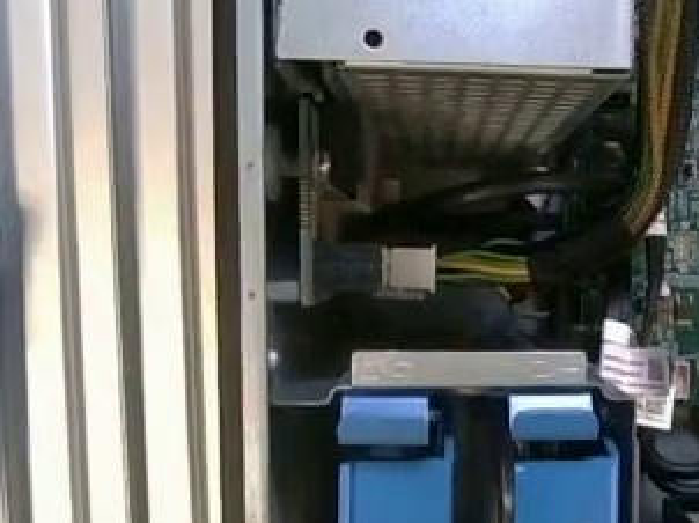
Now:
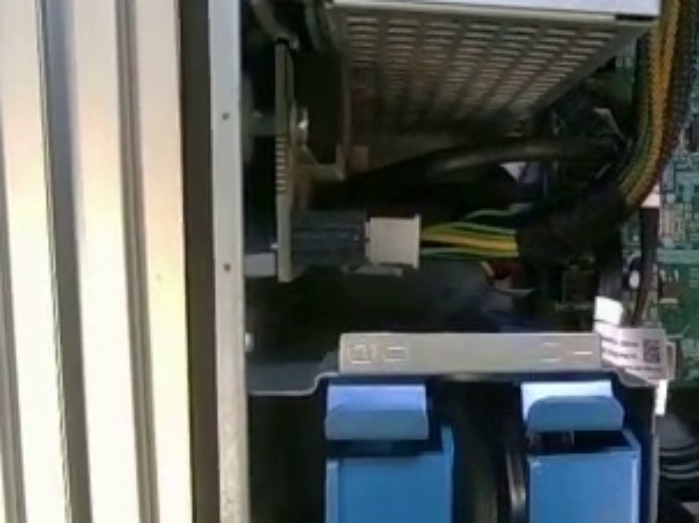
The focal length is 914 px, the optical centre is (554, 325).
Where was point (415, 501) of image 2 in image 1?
[419, 500]
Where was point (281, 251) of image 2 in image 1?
[304, 279]
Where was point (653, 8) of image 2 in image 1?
[625, 61]
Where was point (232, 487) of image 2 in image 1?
[255, 483]
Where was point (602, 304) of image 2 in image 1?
[611, 326]
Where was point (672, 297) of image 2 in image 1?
[687, 319]
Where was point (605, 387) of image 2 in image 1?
[585, 400]
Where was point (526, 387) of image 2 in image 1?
[513, 399]
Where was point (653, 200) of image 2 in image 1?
[658, 228]
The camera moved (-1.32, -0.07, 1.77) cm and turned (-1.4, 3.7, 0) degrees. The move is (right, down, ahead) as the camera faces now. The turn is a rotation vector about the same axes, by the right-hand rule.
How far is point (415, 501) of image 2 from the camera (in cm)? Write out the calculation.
In image 1: (419, 500)
Lens distortion: small
Without the rotation = (419, 500) rotated by (1.4, -3.7, 0) degrees = (359, 479)
Disparity in x = 359 - 415 = -56 px
Pixels from centre = 359 - 554 = -195 px
Depth = (focal length * move right - pixels from centre * move ahead) / disparity = (914 * (-1.32) - (-195) * 1.77) / (-56) = (-1206.48 - (-345.15)) / (-56) = -861.33 / (-56) = 15.4 cm
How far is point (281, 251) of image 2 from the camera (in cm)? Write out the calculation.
In image 1: (304, 279)
Lens distortion: small
Without the rotation = (304, 279) rotated by (1.4, -3.7, 0) degrees = (239, 255)
Disparity in x = 239 - 281 = -42 px
Pixels from centre = 239 - 554 = -315 px
Depth = (focal length * move right - pixels from centre * move ahead) / disparity = (914 * (-1.32) - (-315) * 1.77) / (-42) = (-1206.48 - (-557.55)) / (-42) = -648.93 / (-42) = 15.5 cm
